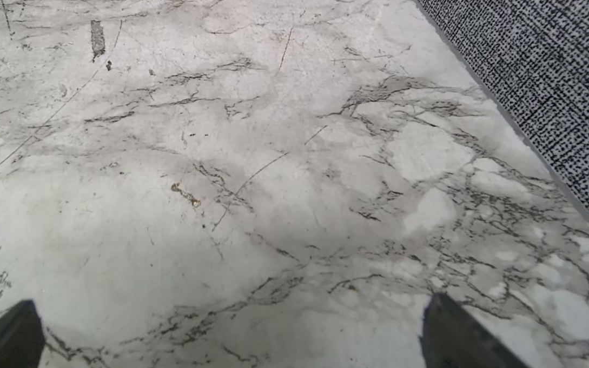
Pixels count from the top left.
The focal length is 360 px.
Q1. Give me the depth of point (x=251, y=232).
A1. approx. 7.7 inches

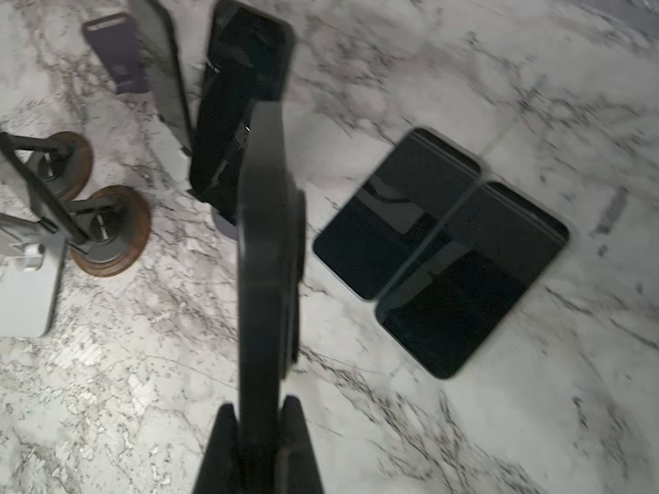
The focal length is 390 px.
Q2. Give me the depth of point (x=530, y=79).
A2. approx. 15.3 inches

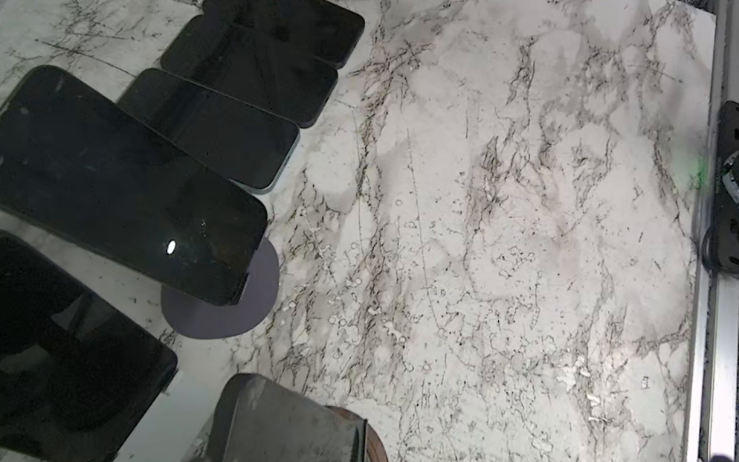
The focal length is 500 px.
Q3. Give me the depth of point (x=317, y=391).
A3. approx. 14.8 inches

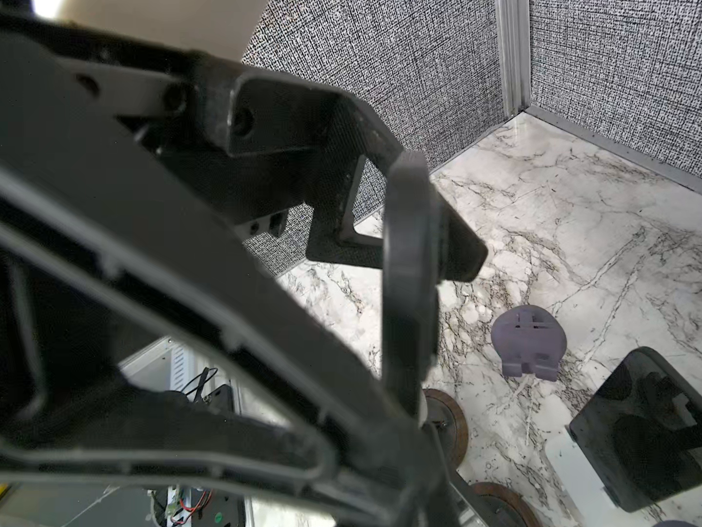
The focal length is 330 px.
Q4. Give me the depth of point (x=307, y=8).
A4. approx. 19.6 inches

